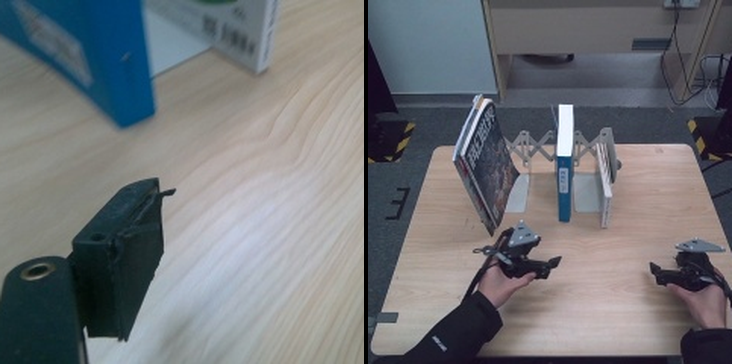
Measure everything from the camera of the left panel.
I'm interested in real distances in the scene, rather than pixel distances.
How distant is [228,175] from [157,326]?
0.295 feet

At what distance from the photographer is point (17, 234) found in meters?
0.175

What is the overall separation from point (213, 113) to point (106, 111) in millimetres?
67

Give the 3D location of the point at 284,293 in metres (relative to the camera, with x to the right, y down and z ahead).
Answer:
(0.049, 0.053, 0.151)

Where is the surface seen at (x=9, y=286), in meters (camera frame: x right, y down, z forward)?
(-0.032, 0.019, 0.067)

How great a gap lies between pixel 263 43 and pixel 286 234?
0.137 metres

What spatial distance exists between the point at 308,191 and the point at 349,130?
6.4 centimetres

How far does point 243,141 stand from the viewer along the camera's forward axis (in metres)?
0.207

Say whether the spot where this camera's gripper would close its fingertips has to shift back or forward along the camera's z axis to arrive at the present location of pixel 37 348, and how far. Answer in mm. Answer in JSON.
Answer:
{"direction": "back", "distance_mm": 59}

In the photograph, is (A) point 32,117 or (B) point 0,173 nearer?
(B) point 0,173

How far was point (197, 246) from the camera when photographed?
6.57 inches

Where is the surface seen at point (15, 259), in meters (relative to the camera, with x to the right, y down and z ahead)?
(-0.076, 0.037, 0.167)

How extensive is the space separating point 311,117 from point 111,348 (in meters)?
0.182

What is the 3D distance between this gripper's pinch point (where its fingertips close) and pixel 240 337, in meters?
0.068

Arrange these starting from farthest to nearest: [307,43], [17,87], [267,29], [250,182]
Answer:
[307,43] > [17,87] > [267,29] > [250,182]

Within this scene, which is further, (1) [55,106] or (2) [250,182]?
(1) [55,106]

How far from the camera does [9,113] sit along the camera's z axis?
8.82 inches

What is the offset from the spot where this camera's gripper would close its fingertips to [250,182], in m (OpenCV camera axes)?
(0.013, -0.007, 0.078)

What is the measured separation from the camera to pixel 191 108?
0.225 meters

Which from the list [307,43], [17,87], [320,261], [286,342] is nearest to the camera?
[286,342]

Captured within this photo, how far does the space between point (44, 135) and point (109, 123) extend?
0.125 feet

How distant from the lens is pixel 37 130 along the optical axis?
0.214m

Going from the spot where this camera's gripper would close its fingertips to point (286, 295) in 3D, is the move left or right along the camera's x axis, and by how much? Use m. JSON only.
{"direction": "right", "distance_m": 0.022}

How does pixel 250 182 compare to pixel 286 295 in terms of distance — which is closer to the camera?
pixel 286 295

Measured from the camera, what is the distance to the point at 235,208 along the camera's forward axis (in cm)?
17.9

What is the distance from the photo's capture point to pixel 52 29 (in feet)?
0.649

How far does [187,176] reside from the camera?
0.630ft
